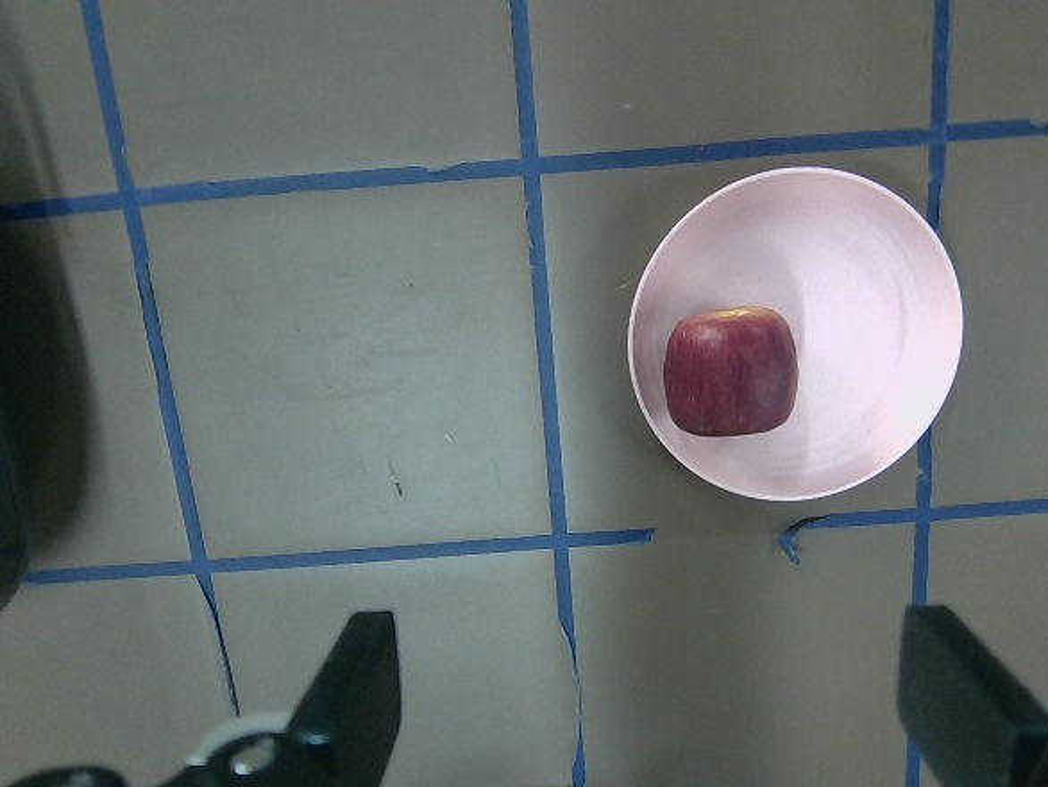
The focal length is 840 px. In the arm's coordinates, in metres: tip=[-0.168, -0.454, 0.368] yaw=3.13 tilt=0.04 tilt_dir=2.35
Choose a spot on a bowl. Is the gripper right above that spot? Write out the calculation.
Bowl: at (816, 245)
Spot straight below the gripper: (602, 351)
Gap right in the picture ≈ 0.127 m
Gap up in the picture ≈ 0.061 m
Picture right, in the arm's axes = (cos(yaw), sin(yaw)) = (cos(3.13), sin(3.13)) = (-1.000, 0.012)
Picture up, in the arm's axes = (-sin(yaw), cos(yaw)) = (-0.012, -1.000)
Move = gap right · picture right + gap up · picture up = 0.127 · (-1.000, 0.012) + 0.061 · (-0.012, -1.000) = (-0.128, -0.059) m
Target = tip + move = (-0.168, -0.454) + (-0.128, -0.059) = (-0.296, -0.513) m
Distance to move = √((-0.128)² + (-0.059)²) = 0.141 m
Lined up (within 0.02 m)? 0.141 ≥ 0.02, so no
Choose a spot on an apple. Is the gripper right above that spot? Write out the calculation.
Apple: at (728, 362)
Spot straight below the gripper: (602, 351)
Gap right in the picture ≈ 0.065 m
Gap up in the picture ≈ 0.004 m
Picture right, in the arm's axes = (cos(yaw), sin(yaw)) = (cos(3.13), sin(3.13)) = (-1.000, 0.012)
Picture up, in the arm's axes = (-sin(yaw), cos(yaw)) = (-0.012, -1.000)
Move = gap right · picture right + gap up · picture up = 0.065 · (-1.000, 0.012) + 0.004 · (-0.012, -1.000) = (-0.065, -0.003) m
Target = tip + move = (-0.168, -0.454) + (-0.065, -0.003) = (-0.233, -0.457) m
Distance to move = √((-0.065)² + (-0.003)²) = 0.065 m
Lined up (within 0.02 m)? 0.065 ≥ 0.02, so no
